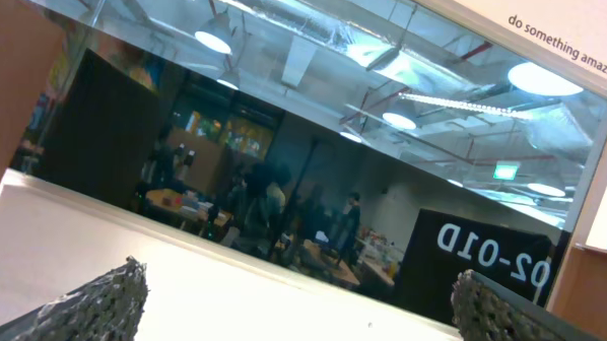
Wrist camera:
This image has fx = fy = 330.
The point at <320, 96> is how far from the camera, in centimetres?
The depth is 108.6cm.

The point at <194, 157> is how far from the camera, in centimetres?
The depth is 98.9cm.

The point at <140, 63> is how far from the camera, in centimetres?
The depth is 96.5cm.

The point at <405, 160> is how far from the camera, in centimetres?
The depth is 110.3cm.

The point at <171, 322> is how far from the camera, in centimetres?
The depth is 88.3cm.

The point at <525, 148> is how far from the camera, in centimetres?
The depth is 113.7cm.

